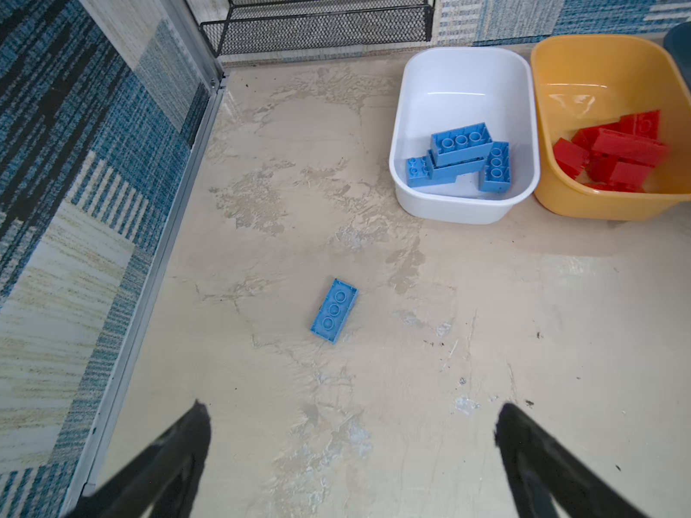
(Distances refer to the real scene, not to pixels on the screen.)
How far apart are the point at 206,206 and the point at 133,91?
0.189 meters

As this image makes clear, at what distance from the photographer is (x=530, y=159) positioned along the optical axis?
1.036 feet

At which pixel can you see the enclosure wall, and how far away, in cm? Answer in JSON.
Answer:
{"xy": [67, 225], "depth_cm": 34.4}

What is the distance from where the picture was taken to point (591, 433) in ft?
0.877

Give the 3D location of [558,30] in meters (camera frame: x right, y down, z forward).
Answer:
(0.372, -0.372, 0.484)

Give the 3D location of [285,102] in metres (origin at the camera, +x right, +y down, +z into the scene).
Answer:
(-0.104, -0.254, 0.498)

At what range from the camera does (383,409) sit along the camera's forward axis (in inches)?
11.78

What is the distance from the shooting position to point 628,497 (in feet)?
0.813

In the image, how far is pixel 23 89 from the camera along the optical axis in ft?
0.981

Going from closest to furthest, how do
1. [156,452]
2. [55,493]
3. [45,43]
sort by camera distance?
1. [156,452]
2. [45,43]
3. [55,493]

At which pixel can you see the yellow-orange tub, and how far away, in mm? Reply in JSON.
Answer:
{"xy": [604, 204], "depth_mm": 300}

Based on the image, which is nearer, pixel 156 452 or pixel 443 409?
pixel 156 452

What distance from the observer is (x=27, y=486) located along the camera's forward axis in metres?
0.317

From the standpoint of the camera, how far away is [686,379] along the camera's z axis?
272 millimetres

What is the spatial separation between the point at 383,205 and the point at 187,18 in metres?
0.464

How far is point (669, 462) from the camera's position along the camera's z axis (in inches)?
9.94

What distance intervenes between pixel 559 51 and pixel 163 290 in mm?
615

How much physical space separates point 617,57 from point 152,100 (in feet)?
2.237

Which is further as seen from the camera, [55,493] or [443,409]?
[55,493]
